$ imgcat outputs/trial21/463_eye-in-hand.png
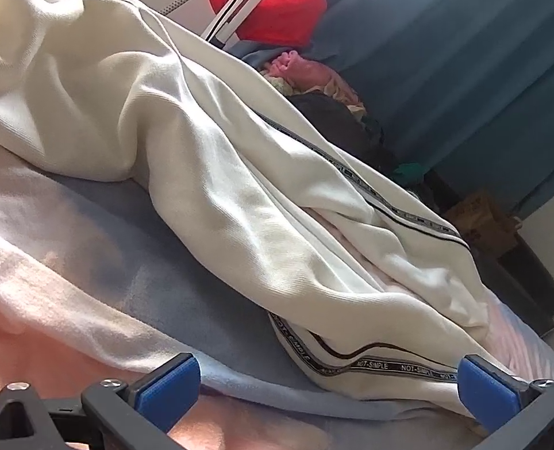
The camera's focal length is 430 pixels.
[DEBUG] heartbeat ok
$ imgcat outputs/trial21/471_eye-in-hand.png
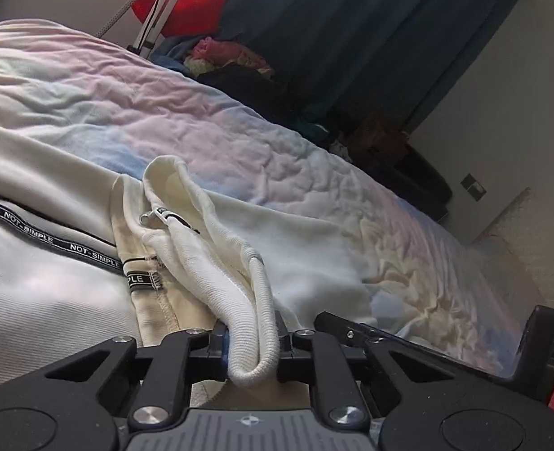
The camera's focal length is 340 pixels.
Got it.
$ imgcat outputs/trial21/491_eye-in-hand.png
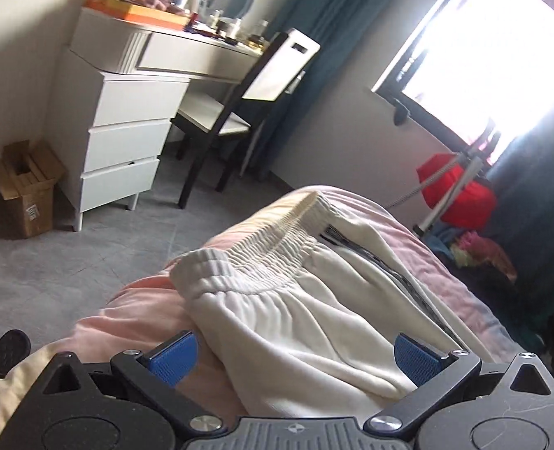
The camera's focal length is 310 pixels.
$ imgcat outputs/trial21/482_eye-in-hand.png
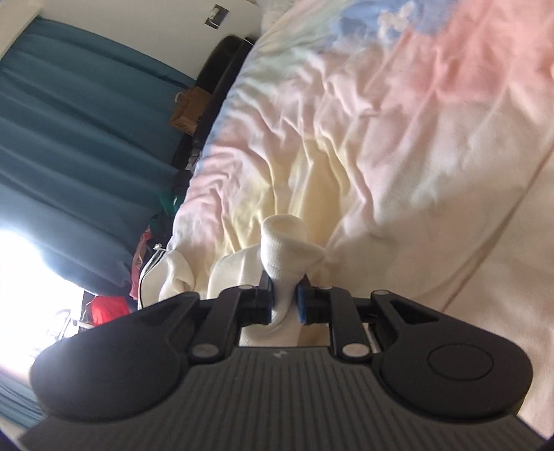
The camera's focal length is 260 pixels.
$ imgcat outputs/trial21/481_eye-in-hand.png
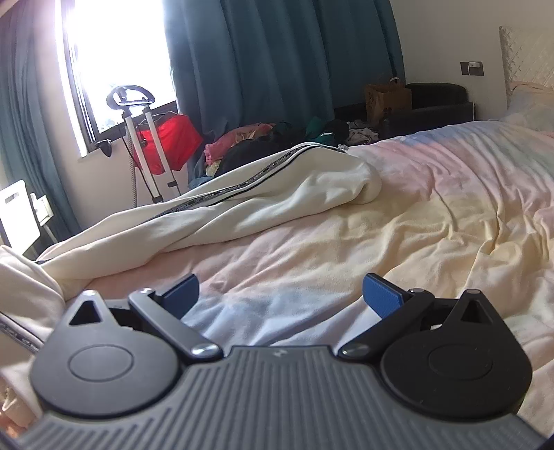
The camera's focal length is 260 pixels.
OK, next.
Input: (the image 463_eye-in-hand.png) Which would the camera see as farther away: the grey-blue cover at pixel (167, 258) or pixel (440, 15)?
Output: pixel (440, 15)
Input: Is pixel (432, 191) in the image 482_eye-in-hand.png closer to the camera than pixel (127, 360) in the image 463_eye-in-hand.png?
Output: yes
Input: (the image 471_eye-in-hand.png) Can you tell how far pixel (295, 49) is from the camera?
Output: 161.2 cm
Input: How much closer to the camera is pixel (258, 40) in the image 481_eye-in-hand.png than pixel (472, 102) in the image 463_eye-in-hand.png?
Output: 37.4 cm
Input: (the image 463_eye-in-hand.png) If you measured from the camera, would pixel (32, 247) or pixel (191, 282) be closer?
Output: pixel (32, 247)
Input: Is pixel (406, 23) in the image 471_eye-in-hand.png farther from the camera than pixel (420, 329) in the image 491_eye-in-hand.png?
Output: yes
